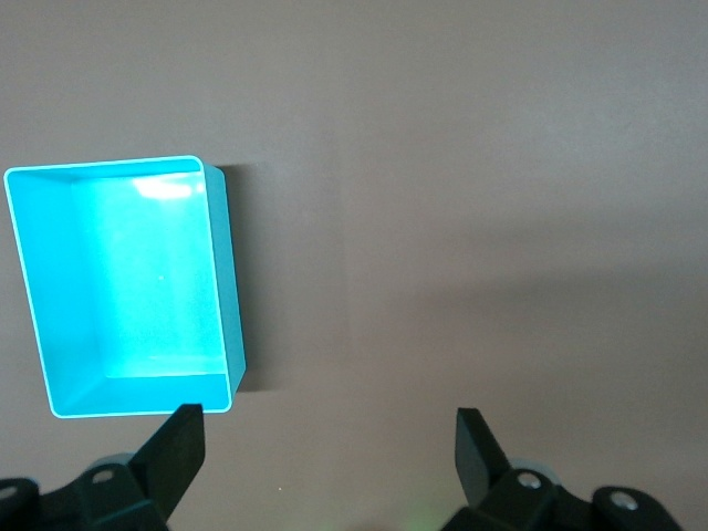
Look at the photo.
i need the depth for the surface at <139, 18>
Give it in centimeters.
The depth is 55.6 cm.
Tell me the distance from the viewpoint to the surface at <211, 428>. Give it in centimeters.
I'd say 65.8 cm.
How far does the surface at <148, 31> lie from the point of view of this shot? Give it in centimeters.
It's about 55.9 cm away.
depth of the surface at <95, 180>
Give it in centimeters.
It's about 59.4 cm away.
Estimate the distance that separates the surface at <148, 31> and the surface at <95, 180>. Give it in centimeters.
21.3 cm
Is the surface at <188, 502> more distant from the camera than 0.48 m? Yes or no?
yes
